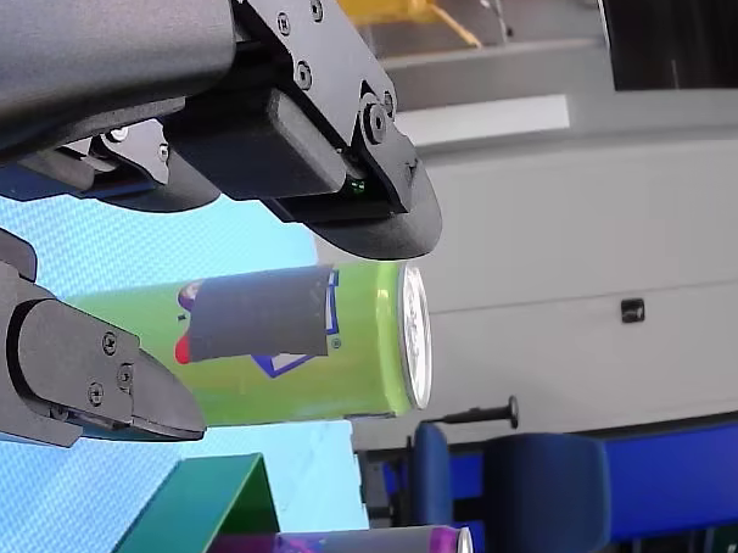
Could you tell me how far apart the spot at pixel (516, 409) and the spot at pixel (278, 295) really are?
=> I'd say 218.3 centimeters.
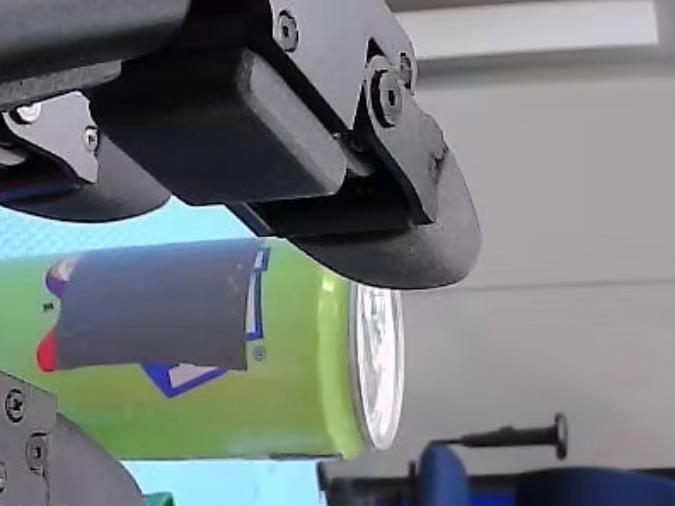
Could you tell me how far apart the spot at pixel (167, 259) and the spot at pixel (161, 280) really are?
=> I'd say 0.8 centimeters.
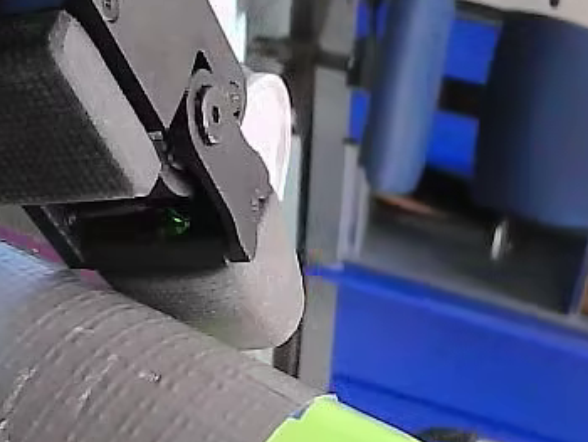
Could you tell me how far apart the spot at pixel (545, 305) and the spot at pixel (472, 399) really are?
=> I'd say 37.2 centimeters.
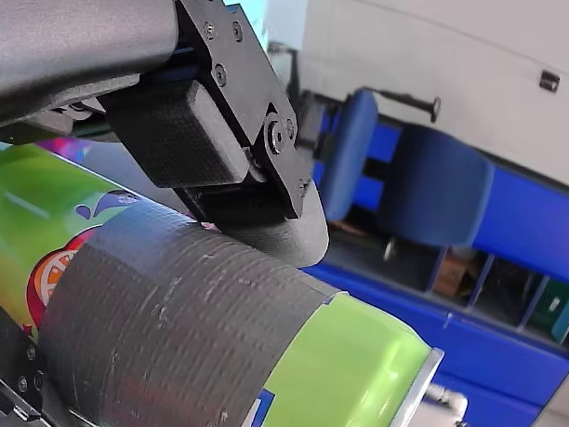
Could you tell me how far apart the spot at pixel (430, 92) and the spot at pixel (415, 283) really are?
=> I'd say 106.9 centimeters.
